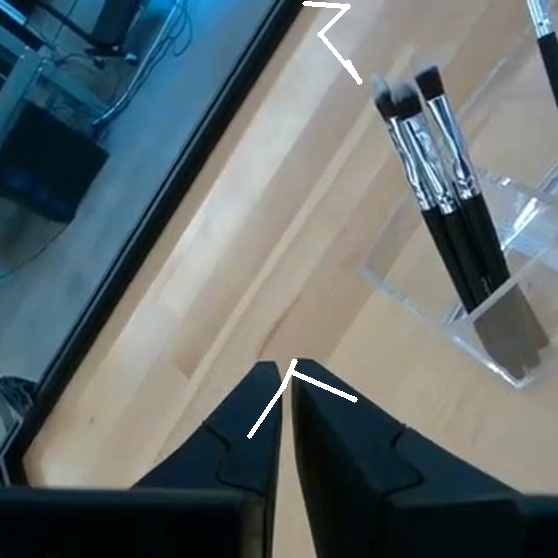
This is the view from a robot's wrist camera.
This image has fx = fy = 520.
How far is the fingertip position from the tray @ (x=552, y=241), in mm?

201 millimeters

